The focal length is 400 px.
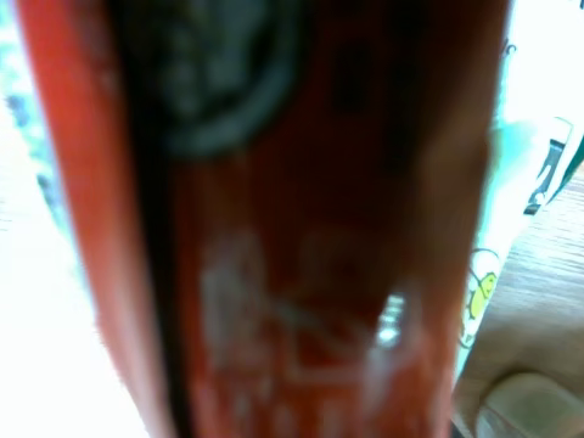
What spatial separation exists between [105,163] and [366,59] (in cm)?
7.7

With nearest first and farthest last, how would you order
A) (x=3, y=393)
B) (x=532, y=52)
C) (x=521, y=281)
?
(x=532, y=52)
(x=3, y=393)
(x=521, y=281)

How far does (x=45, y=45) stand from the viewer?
4.61 inches

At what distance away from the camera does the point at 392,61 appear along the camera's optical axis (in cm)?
10.1

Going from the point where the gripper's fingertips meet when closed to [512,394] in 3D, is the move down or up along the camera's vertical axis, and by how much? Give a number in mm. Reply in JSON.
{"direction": "down", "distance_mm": 74}

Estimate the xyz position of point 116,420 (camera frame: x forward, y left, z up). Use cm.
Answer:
(22.6, 9.7, -11.2)

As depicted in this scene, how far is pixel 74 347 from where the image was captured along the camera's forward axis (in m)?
0.219

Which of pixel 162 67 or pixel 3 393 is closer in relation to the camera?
pixel 162 67

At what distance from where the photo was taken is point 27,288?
8.36 inches

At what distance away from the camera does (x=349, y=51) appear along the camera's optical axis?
101mm

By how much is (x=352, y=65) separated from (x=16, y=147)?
18.1cm

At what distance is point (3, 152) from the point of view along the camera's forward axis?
0.203 m

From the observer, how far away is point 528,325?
0.802 feet

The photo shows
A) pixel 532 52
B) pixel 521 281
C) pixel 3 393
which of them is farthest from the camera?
pixel 521 281

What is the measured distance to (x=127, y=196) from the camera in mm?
112

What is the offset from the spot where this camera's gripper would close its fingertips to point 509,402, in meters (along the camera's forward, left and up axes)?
(0.133, -0.125, -0.077)

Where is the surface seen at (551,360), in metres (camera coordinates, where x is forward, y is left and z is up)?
(0.250, -0.175, -0.096)

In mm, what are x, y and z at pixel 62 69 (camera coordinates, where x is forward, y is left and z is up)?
(117, 65, 42)

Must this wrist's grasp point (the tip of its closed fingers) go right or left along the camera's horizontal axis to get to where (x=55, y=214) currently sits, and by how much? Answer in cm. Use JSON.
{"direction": "left", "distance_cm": 12.3}

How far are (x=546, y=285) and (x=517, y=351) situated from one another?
4.7 cm

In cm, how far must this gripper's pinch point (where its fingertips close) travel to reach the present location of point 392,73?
7.5

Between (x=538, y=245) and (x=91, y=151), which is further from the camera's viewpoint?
(x=538, y=245)

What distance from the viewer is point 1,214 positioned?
0.206 meters

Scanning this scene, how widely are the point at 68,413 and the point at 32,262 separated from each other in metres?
0.085

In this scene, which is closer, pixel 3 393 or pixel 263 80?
pixel 263 80

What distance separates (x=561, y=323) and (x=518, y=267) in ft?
0.175

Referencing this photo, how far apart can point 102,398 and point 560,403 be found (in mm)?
257
